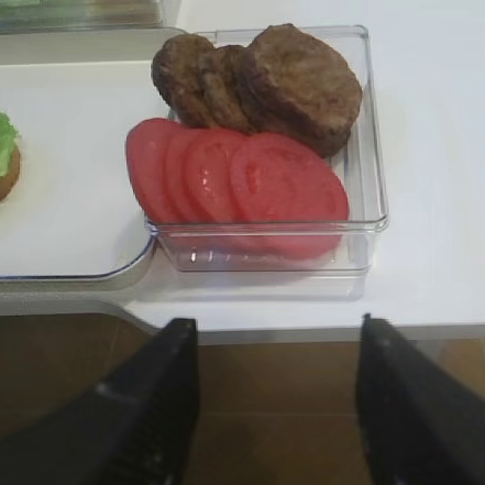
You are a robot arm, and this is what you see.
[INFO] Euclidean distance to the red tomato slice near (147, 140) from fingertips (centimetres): 21.5
